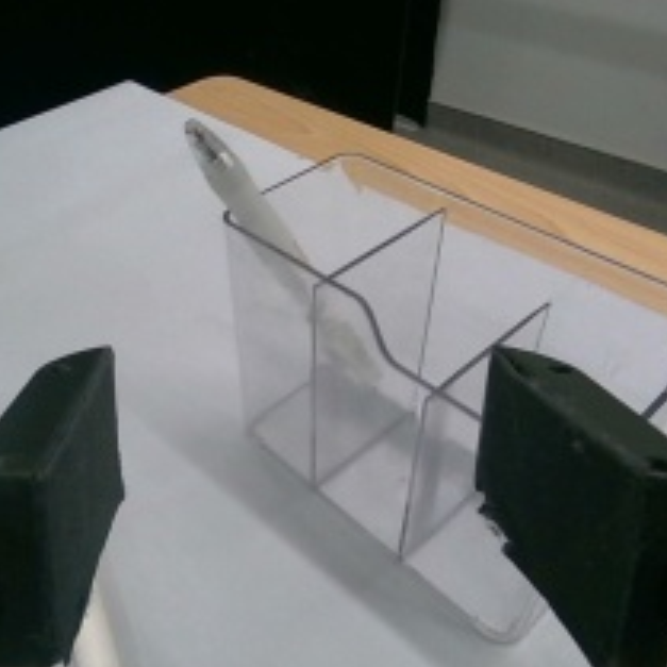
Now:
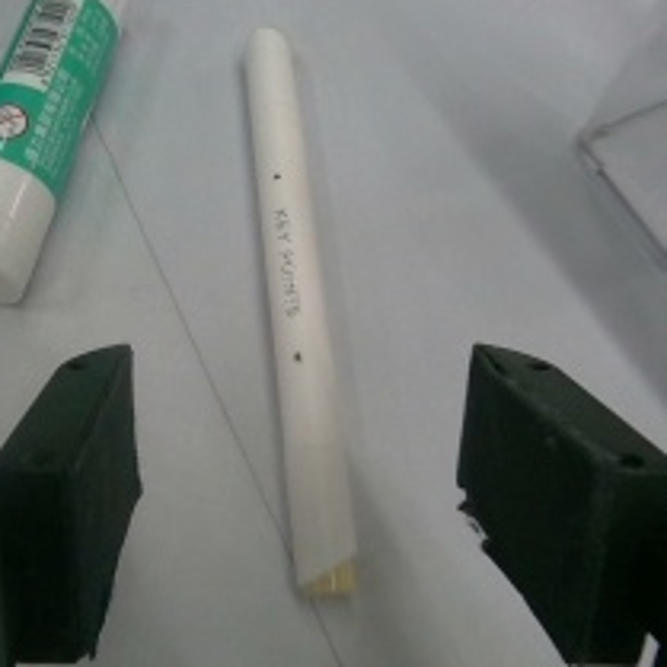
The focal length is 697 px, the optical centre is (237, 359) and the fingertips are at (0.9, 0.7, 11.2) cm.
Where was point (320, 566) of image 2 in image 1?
out of view
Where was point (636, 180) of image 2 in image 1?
[282, 444]
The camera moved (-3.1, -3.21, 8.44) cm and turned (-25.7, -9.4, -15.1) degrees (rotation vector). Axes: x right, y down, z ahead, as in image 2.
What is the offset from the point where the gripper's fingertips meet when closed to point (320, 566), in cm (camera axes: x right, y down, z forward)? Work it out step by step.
Same point in image 1: out of view, so can't triangulate
Estimated depth: about 13.3 cm
Right of the camera = (x - centre x) * depth / focal length = (320 - 237) * 13.3 / 697 = 1.6 cm
Down from the camera = (y - centre y) * depth / focal length = (566 - 359) * 13.3 / 697 = 3.9 cm
From the fingertips = (right, down, depth) - fingertips = (1.6, 3.9, 13.3) - (0.9, 0.7, 11.2) = (0.7, 3.2, 2.1) cm
Is that point where the fingertips would close? no
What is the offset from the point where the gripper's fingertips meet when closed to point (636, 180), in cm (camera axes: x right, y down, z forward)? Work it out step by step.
Same point in image 1: (282, 444)
Lens distortion: small
With the camera's turn undone = (282, 444) rotated by (25.7, 9.4, 15.1) degrees = (422, 150)
Disparity in x = 422 - 636 = -214 px
Pixels from centre = 422 - 237 = 185 px
Depth = (focal length * move right - pixels from centre * move ahead) / disparity = (697 * (-3.1) - 185 * 8.44) / (-214) = (-2160.7 - 1561.4) / (-214) = -3722.1 / (-214) = 17.4 cm
Right of the camera = (x - centre x) * depth / focal length = (636 - 237) * 17.4 / 697 = 10.0 cm
Down from the camera = (y - centre y) * depth / focal length = (180 - 359) * 17.4 / 697 = -4.5 cm
From the fingertips = (right, down, depth) - fingertips = (10.0, -4.5, 17.4) - (0.9, 0.7, 11.2) = (9.1, -5.2, 6.2) cm
Is that point where the fingertips would close? no
